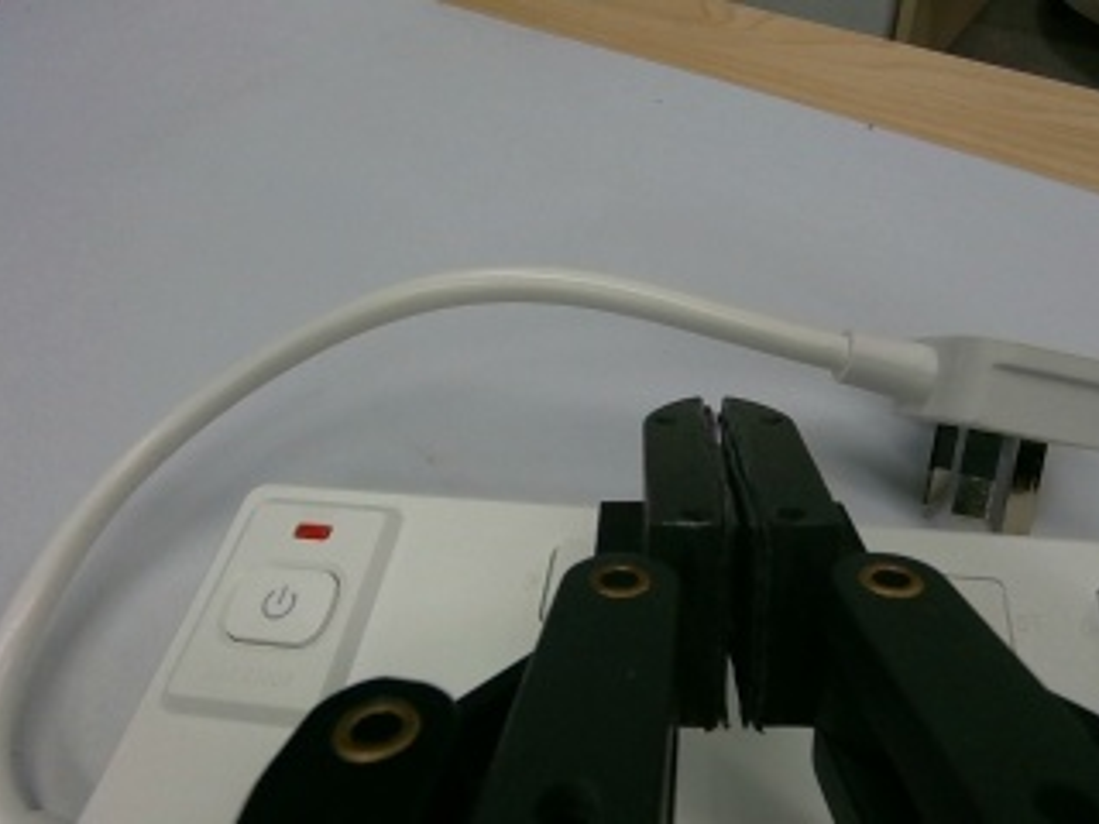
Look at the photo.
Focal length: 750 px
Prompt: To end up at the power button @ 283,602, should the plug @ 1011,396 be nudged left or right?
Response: left

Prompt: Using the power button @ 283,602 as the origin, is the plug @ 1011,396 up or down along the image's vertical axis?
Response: up

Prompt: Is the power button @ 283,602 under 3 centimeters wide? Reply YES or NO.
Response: YES

